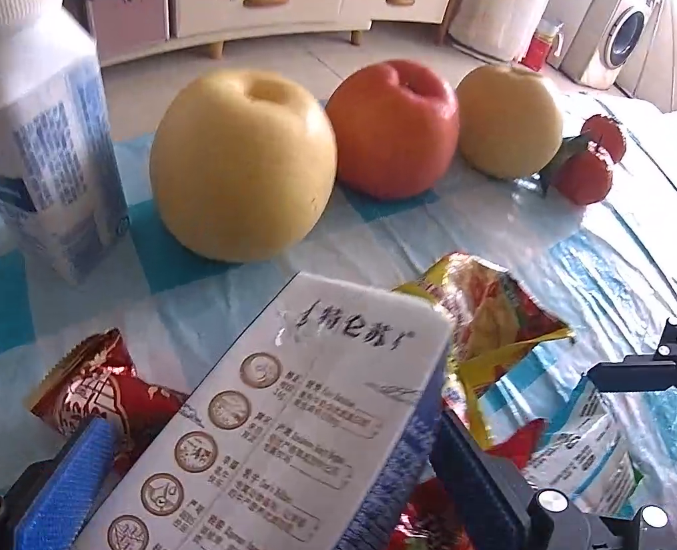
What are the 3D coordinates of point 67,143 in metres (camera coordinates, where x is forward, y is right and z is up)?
(0.110, -0.088, 0.046)

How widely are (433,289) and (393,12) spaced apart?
153.2cm

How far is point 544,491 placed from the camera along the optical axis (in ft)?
0.240

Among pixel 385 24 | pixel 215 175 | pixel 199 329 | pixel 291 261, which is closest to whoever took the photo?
pixel 215 175

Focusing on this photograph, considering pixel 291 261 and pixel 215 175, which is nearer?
pixel 215 175

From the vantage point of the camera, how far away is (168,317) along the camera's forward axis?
15.9cm

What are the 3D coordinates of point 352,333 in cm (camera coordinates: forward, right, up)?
(11.0, 0.4, -1.6)

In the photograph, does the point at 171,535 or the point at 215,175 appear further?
the point at 215,175

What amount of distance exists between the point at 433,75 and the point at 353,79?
4.4cm

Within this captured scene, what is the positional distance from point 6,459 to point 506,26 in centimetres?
194.1

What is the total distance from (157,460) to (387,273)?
0.451 feet

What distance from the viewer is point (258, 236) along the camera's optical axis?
154 mm

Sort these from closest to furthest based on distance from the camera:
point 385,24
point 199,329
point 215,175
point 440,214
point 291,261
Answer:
point 215,175
point 199,329
point 291,261
point 440,214
point 385,24

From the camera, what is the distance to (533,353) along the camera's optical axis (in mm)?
193

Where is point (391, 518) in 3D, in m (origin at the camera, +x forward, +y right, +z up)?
(0.084, 0.015, -0.057)

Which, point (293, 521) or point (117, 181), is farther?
point (117, 181)

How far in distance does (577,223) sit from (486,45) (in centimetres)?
163.4

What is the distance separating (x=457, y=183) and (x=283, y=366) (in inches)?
7.60

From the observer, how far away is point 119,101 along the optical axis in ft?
2.961

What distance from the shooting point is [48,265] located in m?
0.155

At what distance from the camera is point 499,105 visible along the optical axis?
22.5 cm

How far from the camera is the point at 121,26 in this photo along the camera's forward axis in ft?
2.646

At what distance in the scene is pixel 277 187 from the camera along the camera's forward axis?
14.2cm
